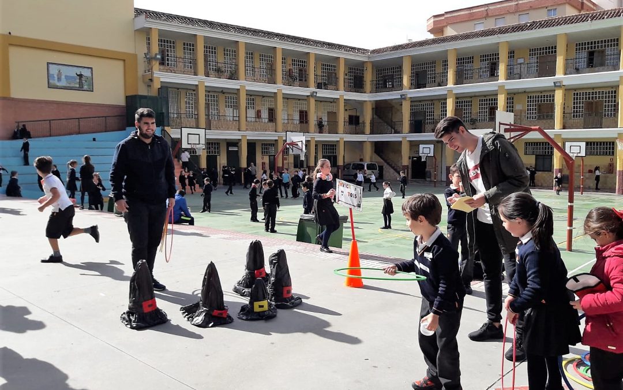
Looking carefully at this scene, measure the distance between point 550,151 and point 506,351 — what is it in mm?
36007

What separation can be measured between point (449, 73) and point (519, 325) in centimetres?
3744

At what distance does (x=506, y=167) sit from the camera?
4629mm

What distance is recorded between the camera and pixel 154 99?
32625 millimetres

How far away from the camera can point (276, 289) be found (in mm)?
5777

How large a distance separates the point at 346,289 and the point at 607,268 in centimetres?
389

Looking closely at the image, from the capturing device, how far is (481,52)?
39500 millimetres

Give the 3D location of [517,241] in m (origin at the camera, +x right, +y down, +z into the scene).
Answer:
(1.86, 0.42, 4.52)

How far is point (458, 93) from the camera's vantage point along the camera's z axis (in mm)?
39594

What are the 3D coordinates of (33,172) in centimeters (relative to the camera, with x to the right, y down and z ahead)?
(-1382, -112, 2486)

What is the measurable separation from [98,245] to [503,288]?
6957 millimetres

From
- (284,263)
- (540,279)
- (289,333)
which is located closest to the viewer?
(540,279)

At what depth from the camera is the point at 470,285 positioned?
22.7 ft

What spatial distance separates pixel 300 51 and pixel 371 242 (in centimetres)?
2987

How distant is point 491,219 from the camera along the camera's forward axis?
4.67 metres

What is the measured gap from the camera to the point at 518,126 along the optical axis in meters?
15.2

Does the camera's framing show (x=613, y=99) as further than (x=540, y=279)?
Yes

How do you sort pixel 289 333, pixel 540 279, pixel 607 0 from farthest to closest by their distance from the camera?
pixel 607 0
pixel 289 333
pixel 540 279

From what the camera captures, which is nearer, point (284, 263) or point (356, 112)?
point (284, 263)

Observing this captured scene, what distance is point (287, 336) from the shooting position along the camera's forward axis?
483 centimetres

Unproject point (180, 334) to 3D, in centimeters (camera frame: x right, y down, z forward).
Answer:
(-126, 135, 484)

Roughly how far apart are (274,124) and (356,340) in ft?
121

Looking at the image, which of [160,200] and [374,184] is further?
[374,184]
